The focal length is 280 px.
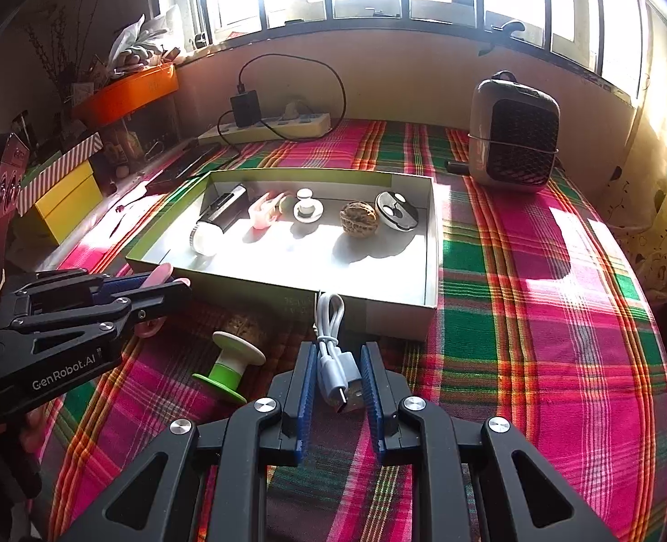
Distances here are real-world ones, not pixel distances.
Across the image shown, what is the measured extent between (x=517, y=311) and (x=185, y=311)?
24.9cm

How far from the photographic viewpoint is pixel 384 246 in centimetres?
22.3

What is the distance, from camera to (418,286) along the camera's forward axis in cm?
19.2

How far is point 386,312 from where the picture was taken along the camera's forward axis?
148mm

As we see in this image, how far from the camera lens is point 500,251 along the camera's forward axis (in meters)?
0.212

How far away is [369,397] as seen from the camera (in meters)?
0.087

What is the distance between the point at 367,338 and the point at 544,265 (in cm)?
17.8

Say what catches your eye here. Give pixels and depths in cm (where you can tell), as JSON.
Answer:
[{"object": "grey heater", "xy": [512, 134], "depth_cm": 23.0}, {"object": "pale blue USB cable", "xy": [333, 372]}, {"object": "yellow box", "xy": [66, 200]}]

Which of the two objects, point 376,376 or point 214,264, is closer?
point 376,376

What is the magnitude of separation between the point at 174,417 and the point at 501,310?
0.230 m

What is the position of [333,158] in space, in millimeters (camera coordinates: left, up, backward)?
(1, 155, -361)

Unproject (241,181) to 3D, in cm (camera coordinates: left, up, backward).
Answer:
(10.2, 9.9, -28.6)

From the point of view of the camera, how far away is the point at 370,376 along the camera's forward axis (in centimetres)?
9.4

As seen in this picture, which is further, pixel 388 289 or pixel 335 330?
pixel 388 289

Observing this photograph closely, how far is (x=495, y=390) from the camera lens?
0.435 ft

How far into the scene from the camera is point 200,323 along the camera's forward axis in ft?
0.607

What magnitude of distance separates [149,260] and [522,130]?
40.3 cm

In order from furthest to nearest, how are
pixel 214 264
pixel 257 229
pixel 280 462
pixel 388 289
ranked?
pixel 257 229 > pixel 214 264 > pixel 388 289 > pixel 280 462
